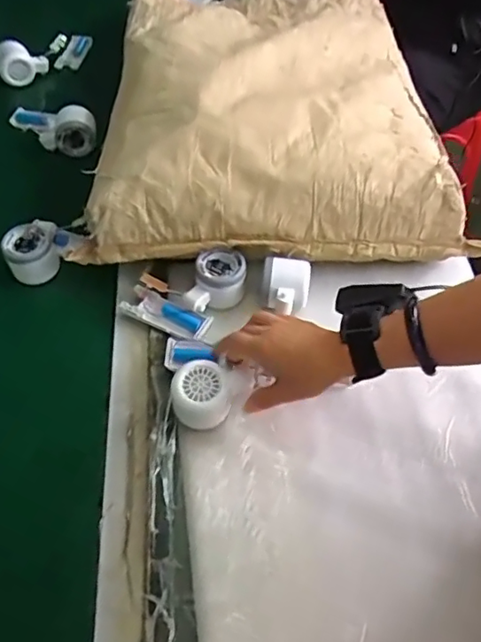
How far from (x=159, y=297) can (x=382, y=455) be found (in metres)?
0.304

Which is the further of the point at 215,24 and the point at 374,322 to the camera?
the point at 215,24

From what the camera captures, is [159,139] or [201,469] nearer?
[201,469]

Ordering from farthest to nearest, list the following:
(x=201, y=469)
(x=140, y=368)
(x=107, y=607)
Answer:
(x=140, y=368) > (x=201, y=469) > (x=107, y=607)

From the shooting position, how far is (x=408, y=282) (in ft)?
2.279

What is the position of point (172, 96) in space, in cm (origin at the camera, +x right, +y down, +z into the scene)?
(-8.4, -27.4, 67.6)

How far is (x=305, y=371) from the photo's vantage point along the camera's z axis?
0.525 metres

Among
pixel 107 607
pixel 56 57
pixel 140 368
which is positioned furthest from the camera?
pixel 56 57

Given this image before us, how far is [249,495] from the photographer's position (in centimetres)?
53.1

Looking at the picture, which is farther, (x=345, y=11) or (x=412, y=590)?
(x=345, y=11)

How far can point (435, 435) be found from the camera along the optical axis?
56.1cm

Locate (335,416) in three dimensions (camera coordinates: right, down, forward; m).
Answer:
(0.099, 0.100, 0.577)

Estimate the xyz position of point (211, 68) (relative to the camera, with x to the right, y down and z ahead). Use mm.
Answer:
(-37, -322, 705)

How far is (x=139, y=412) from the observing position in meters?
0.579

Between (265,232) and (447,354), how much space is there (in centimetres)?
25.6

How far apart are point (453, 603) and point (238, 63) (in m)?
0.659

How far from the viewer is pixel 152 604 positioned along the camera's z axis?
0.475m

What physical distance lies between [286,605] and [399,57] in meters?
0.814

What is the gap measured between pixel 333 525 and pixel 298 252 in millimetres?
299

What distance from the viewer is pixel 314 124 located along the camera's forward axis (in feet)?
2.125

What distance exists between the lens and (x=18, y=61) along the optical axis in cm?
91.2

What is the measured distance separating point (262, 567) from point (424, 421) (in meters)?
0.220

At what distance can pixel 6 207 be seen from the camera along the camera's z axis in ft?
2.684
